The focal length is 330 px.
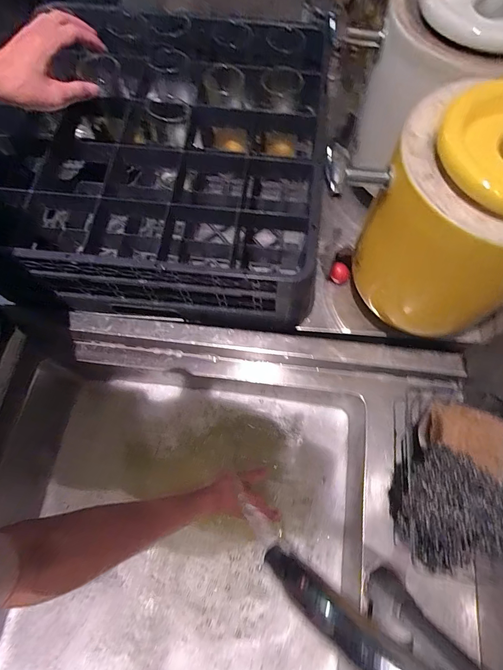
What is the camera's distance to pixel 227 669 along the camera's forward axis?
469mm

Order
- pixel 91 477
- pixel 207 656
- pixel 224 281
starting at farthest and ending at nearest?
pixel 91 477
pixel 207 656
pixel 224 281

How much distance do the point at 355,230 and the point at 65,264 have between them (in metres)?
0.463

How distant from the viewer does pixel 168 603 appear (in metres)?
0.512

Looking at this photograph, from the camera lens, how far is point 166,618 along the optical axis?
1.654ft

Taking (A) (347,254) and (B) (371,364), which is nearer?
(B) (371,364)

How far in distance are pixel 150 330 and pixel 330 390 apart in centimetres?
29.3

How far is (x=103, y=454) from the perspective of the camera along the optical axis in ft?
2.012

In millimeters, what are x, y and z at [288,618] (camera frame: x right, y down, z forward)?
(62, 450, 491)

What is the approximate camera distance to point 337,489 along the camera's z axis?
21.37 inches

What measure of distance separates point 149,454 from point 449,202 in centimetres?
58.3

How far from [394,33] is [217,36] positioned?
32.2 cm

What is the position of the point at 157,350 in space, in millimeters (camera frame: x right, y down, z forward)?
(-141, 29, 535)

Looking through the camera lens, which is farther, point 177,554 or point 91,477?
point 91,477

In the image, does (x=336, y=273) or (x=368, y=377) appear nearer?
(x=368, y=377)

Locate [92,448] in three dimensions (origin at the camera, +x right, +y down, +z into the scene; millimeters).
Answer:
(-281, 212, 619)

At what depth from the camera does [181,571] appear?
52.8 cm

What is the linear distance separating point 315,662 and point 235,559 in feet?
0.610

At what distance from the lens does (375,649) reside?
13.2cm

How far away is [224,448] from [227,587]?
21.7cm

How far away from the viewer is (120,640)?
1.623ft

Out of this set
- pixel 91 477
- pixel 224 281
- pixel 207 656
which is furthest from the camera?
pixel 91 477

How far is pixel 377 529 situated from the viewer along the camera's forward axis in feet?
1.359
